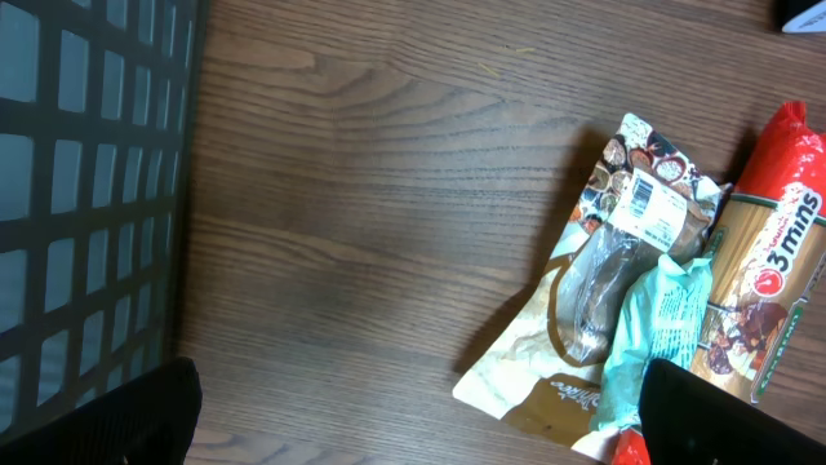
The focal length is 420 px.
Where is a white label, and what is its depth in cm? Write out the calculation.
Pixel: (649, 212)
Opposite edges: (637, 237), (665, 186)
Span in the image = sqrt((665 - 637)^2 + (237 - 186)^2) = 58 px
Actual span ≈ 3.8 cm
Distance = focal length * actual span / span in the image = 420 * 3.8 / 58 = 27.5 cm
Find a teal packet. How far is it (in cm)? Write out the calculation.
Pixel: (666, 297)
Opposite edges: (615, 332), (693, 355)
Span in the image = sqrt((693 - 615)^2 + (355 - 332)^2) = 81 px
Actual span ≈ 5.2 cm
Distance = focal length * actual span / span in the image = 420 * 5.2 / 81 = 27.0 cm
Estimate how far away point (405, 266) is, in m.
0.31
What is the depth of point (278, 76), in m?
0.28
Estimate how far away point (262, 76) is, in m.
0.28
